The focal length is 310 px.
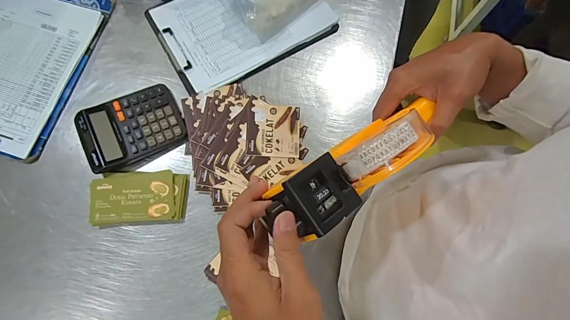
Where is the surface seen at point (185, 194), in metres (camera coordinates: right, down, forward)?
(-0.165, 0.058, 0.516)

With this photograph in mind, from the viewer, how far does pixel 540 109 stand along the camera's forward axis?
31.6 centimetres

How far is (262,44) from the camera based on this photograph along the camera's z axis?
583 mm

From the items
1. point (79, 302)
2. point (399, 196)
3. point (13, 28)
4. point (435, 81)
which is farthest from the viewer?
point (13, 28)

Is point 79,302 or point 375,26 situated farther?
point 375,26

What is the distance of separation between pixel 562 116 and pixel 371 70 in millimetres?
316

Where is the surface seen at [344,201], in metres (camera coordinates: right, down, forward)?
(0.050, 0.034, 0.258)

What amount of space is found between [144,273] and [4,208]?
0.26m

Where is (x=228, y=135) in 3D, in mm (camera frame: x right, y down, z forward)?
(-94, -41, 522)

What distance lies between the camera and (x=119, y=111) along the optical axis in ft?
1.74

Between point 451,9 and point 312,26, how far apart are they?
3.794 feet

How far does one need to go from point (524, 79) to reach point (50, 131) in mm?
688

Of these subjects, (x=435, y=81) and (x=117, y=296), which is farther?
(x=117, y=296)

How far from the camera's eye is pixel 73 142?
0.54 metres

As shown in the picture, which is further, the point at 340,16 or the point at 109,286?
the point at 340,16

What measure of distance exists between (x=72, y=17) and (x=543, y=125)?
0.76 meters

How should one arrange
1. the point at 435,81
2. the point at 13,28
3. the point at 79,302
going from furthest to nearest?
the point at 13,28
the point at 79,302
the point at 435,81

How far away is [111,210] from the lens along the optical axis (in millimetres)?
497

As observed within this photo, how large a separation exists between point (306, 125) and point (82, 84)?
0.41m

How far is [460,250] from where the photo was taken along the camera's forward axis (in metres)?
0.24

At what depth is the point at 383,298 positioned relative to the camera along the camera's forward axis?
1.038ft

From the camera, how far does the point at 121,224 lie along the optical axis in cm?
50.4

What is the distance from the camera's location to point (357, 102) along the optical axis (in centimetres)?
56.3
